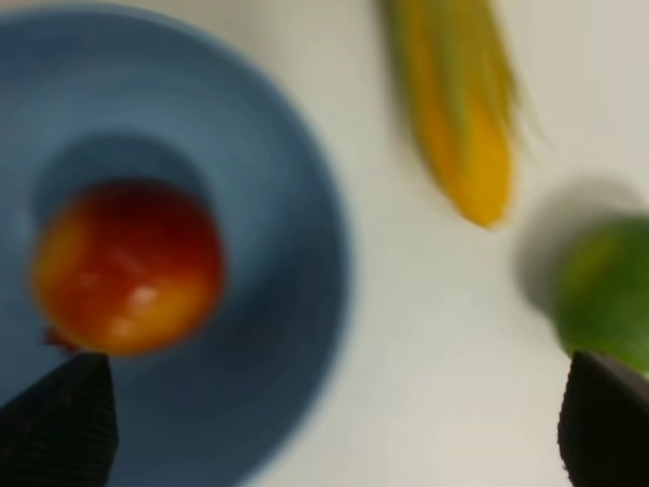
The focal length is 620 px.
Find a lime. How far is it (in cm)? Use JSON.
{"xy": [613, 294], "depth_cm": 27.5}
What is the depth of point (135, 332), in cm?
23.9
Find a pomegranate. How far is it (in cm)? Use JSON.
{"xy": [127, 266], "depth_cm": 23.7}
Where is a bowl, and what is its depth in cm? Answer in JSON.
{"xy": [305, 203], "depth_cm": 26.5}
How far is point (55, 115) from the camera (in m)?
0.276
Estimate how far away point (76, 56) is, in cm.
24.7
